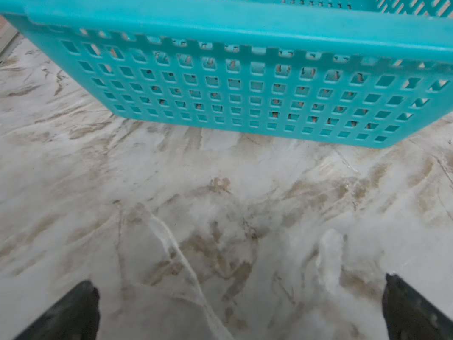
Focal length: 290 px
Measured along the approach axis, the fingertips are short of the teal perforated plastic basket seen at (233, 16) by 2.7 cm.
